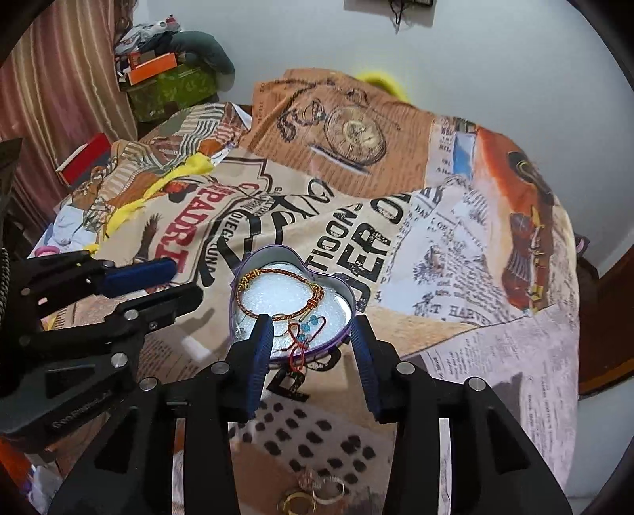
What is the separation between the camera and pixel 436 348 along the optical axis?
16.0cm

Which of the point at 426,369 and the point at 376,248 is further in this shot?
the point at 376,248

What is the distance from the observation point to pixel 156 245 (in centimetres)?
22.8

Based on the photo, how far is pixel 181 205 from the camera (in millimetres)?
261

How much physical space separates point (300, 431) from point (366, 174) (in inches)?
15.72

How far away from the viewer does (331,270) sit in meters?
0.229

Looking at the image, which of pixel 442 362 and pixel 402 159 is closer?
pixel 442 362

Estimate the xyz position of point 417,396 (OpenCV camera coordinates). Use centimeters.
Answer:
(3.3, 4.1, 6.1)

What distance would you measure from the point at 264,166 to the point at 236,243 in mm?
224

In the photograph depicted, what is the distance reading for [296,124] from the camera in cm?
39.3

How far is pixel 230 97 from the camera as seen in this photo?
1319 mm

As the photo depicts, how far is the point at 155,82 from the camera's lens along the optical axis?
33.69 inches

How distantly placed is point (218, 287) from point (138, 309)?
0.414 feet

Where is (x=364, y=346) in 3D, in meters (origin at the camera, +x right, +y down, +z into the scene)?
(0.022, 0.034, 0.094)

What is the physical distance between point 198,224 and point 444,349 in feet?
0.856

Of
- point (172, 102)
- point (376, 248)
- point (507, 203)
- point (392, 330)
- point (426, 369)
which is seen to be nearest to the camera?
point (426, 369)

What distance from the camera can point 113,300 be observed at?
199 millimetres
